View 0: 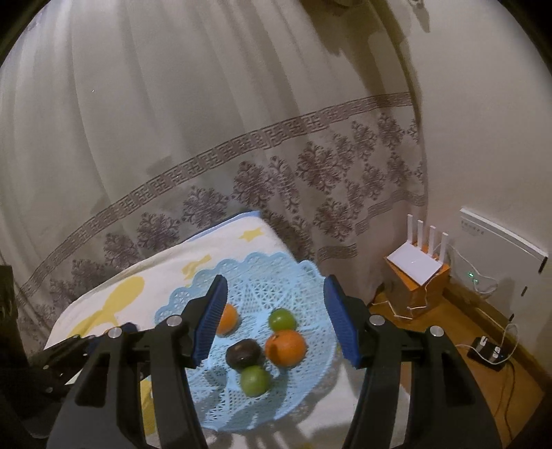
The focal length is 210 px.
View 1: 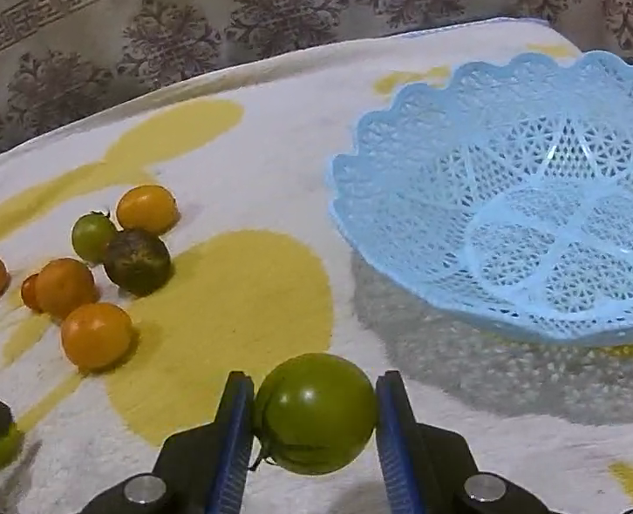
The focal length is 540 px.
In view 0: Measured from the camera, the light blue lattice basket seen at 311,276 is 22 cm away.
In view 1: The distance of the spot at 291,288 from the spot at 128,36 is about 48 cm.
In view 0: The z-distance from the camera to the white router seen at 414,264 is 72 cm.
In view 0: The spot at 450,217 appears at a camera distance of 62 cm.
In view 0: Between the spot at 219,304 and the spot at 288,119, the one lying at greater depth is the spot at 288,119.
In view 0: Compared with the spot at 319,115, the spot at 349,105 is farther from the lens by 12 cm.
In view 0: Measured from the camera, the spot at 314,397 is 14 cm away.
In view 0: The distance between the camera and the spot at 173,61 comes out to 38 cm.
